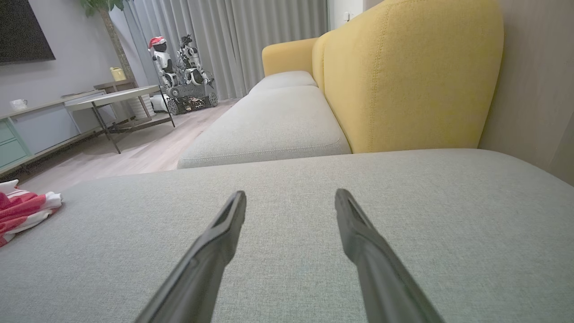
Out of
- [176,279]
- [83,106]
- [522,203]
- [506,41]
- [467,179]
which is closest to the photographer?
[176,279]

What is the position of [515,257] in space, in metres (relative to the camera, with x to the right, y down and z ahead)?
(0.236, 0.081, 0.217)

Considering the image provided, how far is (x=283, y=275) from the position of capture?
233 millimetres

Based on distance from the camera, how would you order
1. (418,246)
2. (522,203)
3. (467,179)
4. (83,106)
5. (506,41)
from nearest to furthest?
1. (418,246)
2. (522,203)
3. (467,179)
4. (506,41)
5. (83,106)

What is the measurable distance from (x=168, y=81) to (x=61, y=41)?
1.26 meters

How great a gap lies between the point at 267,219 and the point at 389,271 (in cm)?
24.8

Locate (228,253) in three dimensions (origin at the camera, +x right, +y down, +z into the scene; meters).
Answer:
(-0.022, 0.027, 0.082)

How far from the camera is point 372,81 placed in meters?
0.52

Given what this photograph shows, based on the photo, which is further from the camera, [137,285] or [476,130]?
[476,130]

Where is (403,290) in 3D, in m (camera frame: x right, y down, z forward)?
(0.032, 0.031, 0.061)

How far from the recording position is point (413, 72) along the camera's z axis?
1.575 feet

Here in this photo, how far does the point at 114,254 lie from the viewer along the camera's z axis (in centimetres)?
28.9

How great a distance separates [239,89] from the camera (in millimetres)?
3734

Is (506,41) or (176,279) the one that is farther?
(506,41)

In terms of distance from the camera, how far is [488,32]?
43.6 cm

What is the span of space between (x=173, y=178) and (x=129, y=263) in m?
0.24

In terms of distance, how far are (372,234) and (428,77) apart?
1.793 feet

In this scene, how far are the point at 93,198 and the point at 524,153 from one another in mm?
927

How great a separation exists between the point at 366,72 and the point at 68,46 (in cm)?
350.0

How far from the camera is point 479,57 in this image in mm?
455

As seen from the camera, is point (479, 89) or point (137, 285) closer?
point (137, 285)

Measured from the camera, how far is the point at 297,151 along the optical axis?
650mm

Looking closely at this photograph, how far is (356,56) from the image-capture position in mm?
583
